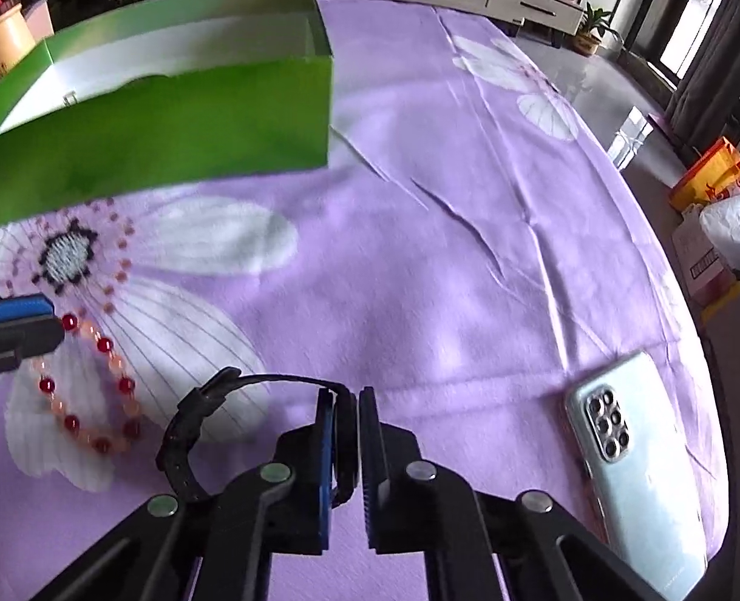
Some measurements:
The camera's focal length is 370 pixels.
> Tell me: the spot at <406, 450> or the spot at <437, 107>, which is nearer the camera? Reply in plain English.
The spot at <406, 450> is nearer.
> What's the depth to the spot at <175, 580>? Reply in plain English.
1.8 inches, roughly.
> How much distance lies between the spot at <161, 392> and the spot at <175, 580>, point to point? Reply in plain English.
approx 4.3 inches
> Pick the nearer of the spot at <125, 443> and the spot at <562, 87>. Reply in plain English.
The spot at <125, 443> sits closer.
> Estimate how far from the lens the spot at <74, 396> is. Reply in plain English.
5.1 inches.
> Any idea how far the spot at <125, 443> is from the spot at <406, 450>? Reply in plain English.
Straight line: 4.8 inches.
> Need depth of the spot at <161, 392> from the camera. Reply in plain English.
Around 5.5 inches.
> Measure the straight-line distance from the spot at <562, 87> to the spot at <74, 396>. Reply in plain English.
roughly 74.8 inches
